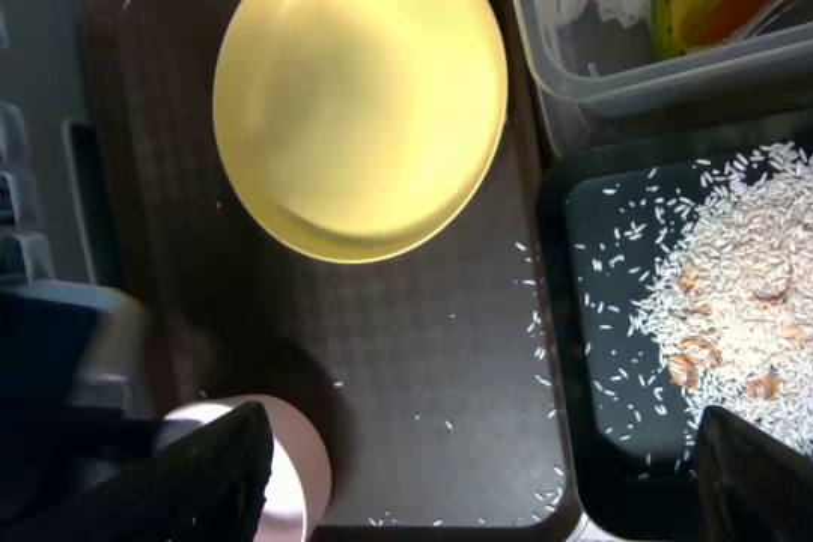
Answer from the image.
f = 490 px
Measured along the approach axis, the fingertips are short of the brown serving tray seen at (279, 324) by 20 cm.
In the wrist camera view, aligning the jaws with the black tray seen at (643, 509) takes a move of 9 cm to the right and 15 cm down.
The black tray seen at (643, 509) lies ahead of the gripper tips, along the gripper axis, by 11 cm.
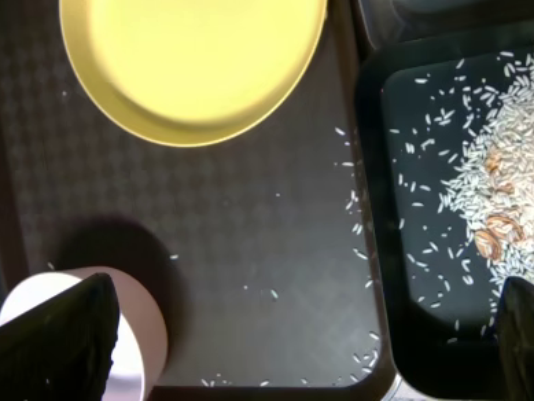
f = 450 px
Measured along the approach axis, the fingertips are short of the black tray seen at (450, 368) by 11 cm.
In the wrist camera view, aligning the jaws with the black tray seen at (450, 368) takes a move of 9 cm to the right and 15 cm down.
